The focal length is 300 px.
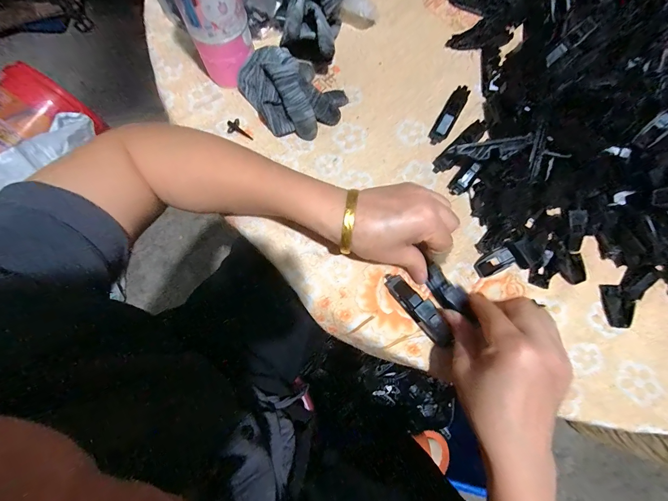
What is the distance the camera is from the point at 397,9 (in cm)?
39.3

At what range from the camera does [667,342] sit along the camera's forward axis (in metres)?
0.285

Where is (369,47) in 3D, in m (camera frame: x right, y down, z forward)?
(0.044, -0.253, 0.377)

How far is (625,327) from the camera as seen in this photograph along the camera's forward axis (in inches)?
11.23

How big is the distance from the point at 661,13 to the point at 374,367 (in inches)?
32.35

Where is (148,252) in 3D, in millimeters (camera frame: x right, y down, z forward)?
(-639, 7, 1042)

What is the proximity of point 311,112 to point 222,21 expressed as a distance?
10.9cm

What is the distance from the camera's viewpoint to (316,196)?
248 millimetres

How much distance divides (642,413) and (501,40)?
426 mm

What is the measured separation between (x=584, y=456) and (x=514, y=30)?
1.144 m

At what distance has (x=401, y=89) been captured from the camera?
1.184ft

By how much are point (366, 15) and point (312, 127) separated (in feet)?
0.552

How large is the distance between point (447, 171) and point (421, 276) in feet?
0.418

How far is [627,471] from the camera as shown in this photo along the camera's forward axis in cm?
84.5

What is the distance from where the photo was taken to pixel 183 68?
1.168 feet

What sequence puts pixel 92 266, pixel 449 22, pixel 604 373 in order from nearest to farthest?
pixel 92 266 → pixel 604 373 → pixel 449 22

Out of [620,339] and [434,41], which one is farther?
[434,41]

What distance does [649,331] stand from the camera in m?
0.286

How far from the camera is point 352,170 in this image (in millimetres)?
326

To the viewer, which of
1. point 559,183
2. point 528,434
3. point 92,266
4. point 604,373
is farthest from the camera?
point 559,183

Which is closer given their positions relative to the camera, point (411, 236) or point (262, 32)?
point (411, 236)

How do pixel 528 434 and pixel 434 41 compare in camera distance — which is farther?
pixel 434 41

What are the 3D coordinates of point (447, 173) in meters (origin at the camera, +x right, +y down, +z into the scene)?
(0.123, -0.084, 0.329)
